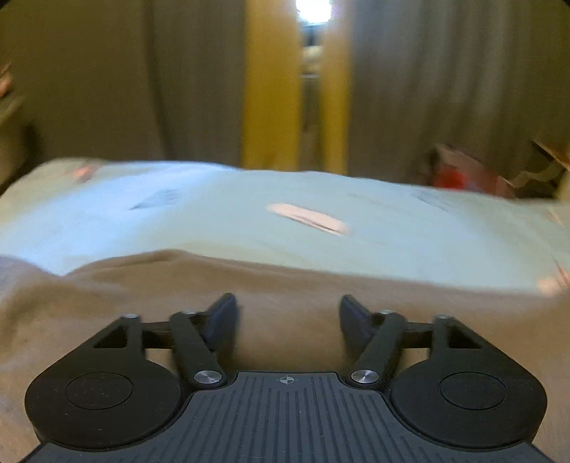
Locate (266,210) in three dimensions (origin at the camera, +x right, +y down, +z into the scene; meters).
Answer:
(-0.021, -0.029, 0.309)

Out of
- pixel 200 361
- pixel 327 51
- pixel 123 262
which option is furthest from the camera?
pixel 327 51

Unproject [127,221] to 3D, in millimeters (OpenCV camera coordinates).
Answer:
(-193, -18, 290)

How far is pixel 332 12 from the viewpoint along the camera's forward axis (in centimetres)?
66.1

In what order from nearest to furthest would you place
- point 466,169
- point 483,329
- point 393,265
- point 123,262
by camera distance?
point 483,329, point 123,262, point 393,265, point 466,169

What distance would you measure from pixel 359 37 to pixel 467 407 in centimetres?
110.2

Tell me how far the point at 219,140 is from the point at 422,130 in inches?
33.14

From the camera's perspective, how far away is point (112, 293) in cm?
18.3

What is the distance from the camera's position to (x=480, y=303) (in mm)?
168

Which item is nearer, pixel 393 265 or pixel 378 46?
pixel 393 265

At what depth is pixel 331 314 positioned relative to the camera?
17.6 cm

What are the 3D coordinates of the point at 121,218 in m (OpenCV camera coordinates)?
(-0.206, -0.022, 0.294)

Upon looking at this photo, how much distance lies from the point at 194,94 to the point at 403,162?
35.41 inches

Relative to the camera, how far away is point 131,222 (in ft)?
0.947

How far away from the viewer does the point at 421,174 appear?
1093mm

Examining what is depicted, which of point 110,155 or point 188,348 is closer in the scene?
point 188,348

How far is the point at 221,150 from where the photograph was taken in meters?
1.015

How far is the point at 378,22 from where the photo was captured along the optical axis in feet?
2.360

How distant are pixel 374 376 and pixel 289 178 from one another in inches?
13.35

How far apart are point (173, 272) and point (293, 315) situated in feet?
0.337

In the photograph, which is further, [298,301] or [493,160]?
[493,160]

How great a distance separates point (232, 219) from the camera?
294mm

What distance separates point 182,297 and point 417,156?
1154mm
